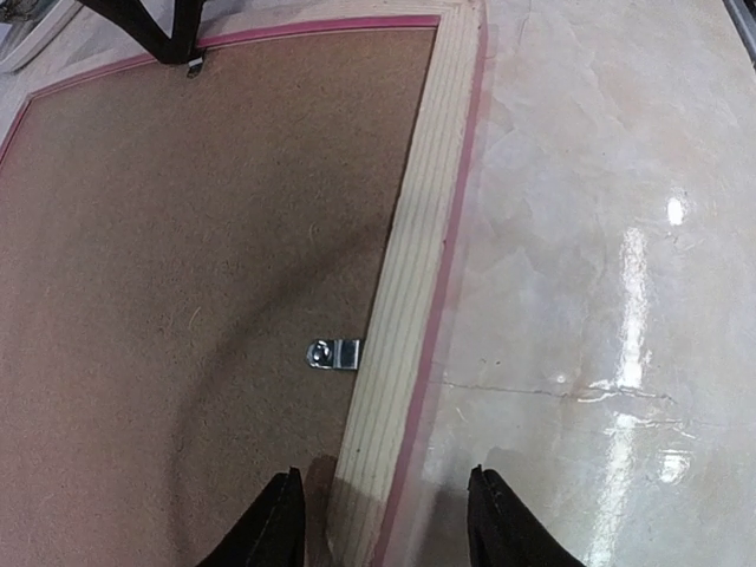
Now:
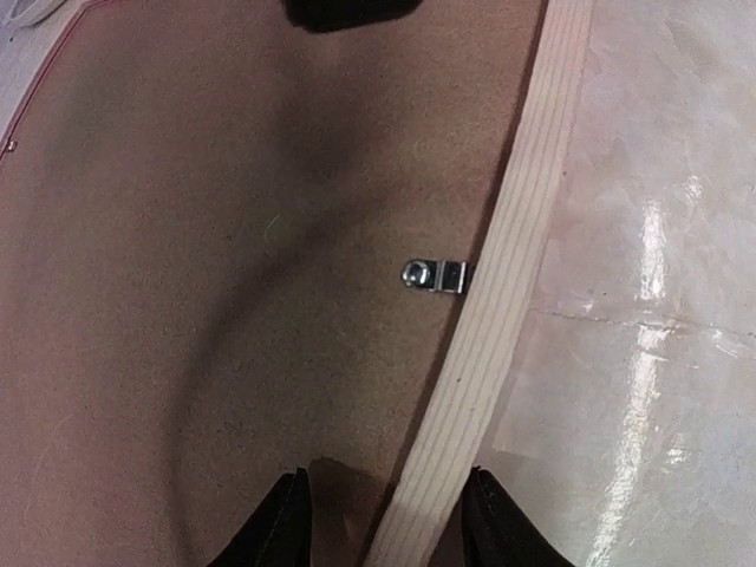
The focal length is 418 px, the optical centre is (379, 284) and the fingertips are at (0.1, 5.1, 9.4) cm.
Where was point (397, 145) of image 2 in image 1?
[294, 231]
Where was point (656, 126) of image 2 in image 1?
[567, 183]
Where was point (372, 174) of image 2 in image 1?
[274, 262]
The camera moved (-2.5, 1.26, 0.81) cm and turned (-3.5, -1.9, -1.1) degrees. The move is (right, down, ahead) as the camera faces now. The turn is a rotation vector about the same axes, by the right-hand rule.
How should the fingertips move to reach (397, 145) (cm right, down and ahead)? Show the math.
Match in image 1: (294, 231)
Lens distortion: small
Without the rotation = (294, 231) rotated by (3.5, 1.9, 1.1) degrees = (309, 204)
Disparity in x = 309 − 397 = -88 px
Pixels from centre = 309 − 379 = -70 px
Depth = (focal length × move right − pixels from centre × move ahead) / disparity = (418 × (-2.5) − (-70) × 0.81) / (-88) = (-1045 − (-56.7)) / (-88) = -988.3 / (-88) = 11.2 cm
Right of the camera ≈ 0.5 cm
Down from the camera ≈ -3.9 cm
Offset = (right, down, depth) − fingertips = (0.5, -3.9, 11.2) − (0.1, 5.1, 9.4) = (0.4, -9.0, 1.8) cm
Would closing now pinch that exact spot? no
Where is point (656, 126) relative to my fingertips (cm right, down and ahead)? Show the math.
Match in image 1: (567, 183)
Lens distortion: too large to triangulate
Depth by eye ≈ 10.4 cm
Right of the camera ≈ 8.6 cm
Down from the camera ≈ -4.9 cm
Offset = (right, down, depth) − fingertips = (8.6, -4.9, 10.4) − (0.1, 5.1, 9.4) = (8.5, -10.0, 1.0) cm
Would closing now pinch that exact spot? no
